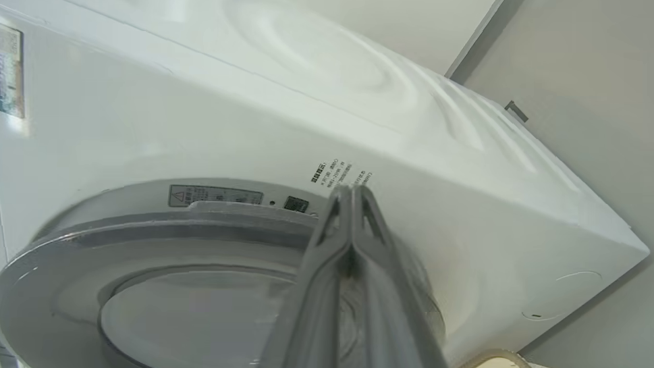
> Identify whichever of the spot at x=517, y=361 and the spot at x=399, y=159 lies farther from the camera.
The spot at x=517, y=361 is the more distant one.
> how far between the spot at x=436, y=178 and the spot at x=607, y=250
About 0.237 m.
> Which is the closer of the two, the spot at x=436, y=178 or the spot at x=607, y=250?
The spot at x=436, y=178 is closest.
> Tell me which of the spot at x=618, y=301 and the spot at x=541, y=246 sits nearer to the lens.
The spot at x=541, y=246 is nearer.
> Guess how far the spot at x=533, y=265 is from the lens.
0.331 m.
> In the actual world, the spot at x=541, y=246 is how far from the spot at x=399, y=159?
approx 0.192 m
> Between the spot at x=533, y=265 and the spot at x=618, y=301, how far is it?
~0.214 m
